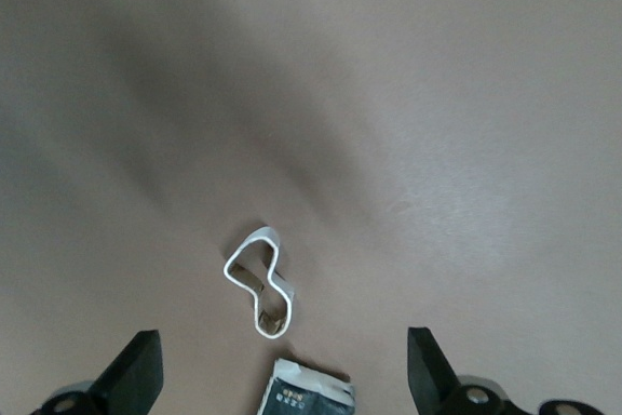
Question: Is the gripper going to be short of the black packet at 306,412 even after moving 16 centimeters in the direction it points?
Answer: no

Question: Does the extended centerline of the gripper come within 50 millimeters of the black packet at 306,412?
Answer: no

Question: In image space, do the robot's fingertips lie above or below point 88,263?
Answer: below

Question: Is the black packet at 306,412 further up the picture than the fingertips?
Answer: no

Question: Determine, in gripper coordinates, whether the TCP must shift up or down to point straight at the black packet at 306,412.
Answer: down

